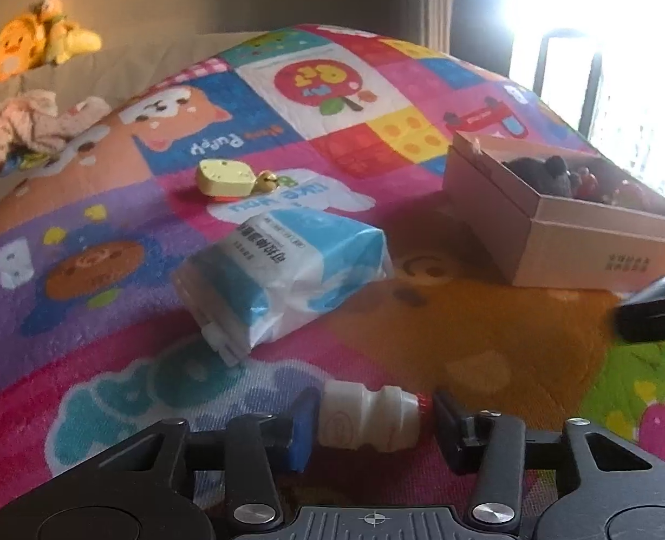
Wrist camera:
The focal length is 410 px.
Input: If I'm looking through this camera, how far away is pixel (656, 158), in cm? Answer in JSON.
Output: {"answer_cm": 200.2}
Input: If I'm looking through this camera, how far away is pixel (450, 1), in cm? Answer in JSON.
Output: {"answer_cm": 97.0}
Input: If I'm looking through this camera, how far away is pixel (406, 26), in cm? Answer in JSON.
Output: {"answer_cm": 102.6}
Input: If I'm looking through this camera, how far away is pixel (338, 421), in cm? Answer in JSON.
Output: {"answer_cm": 12.9}
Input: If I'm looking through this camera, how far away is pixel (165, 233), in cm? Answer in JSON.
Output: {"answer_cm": 31.4}
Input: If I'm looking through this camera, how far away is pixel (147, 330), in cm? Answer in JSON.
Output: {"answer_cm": 20.9}
